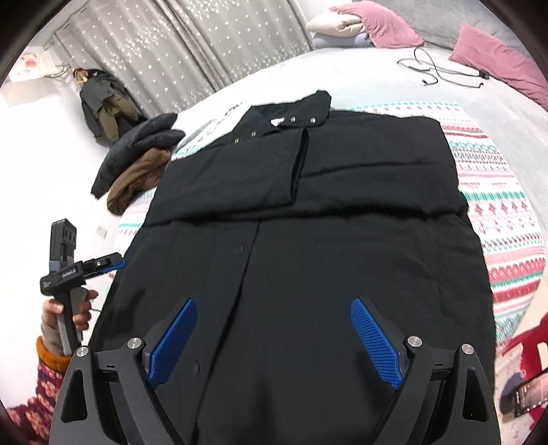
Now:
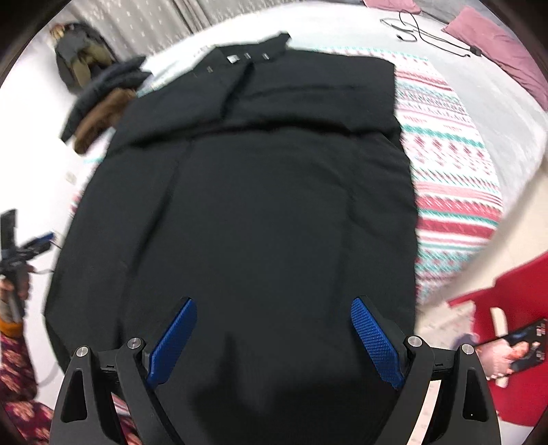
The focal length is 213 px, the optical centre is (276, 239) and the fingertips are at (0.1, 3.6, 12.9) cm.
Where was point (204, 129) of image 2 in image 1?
[272, 212]
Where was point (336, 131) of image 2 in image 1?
[414, 216]
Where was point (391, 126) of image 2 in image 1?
[461, 204]
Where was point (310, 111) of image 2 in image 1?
[387, 195]
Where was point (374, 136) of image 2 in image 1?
[448, 217]
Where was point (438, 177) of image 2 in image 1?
[498, 246]
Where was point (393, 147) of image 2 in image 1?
[465, 227]
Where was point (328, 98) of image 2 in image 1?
[400, 177]
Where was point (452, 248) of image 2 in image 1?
[513, 312]
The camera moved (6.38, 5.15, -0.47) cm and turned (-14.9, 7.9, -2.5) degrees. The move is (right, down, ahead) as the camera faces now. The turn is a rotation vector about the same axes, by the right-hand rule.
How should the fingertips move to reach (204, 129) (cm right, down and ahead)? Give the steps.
In image 1: (272, 212)
Lens distortion: too large to triangulate
Depth by eye ≈ 26.6 cm
Right of the camera ≈ -10.4 cm
Down from the camera ≈ -16.1 cm
From the fingertips = (right, down, depth) - fingertips = (-10.4, -16.1, 26.6) - (0.1, 3.6, 12.9) = (-10.5, -19.7, 13.7) cm
Is that point where the fingertips would close? no
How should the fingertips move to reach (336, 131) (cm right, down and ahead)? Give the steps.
In image 1: (414, 216)
Lens distortion: too large to triangulate
Depth by eye ≈ 21.8 cm
Right of the camera ≈ 7.0 cm
Down from the camera ≈ -12.6 cm
From the fingertips = (right, down, depth) - fingertips = (7.0, -12.6, 21.8) - (0.1, 3.6, 12.9) = (6.9, -16.2, 8.9) cm
Is that point where the fingertips would close? no
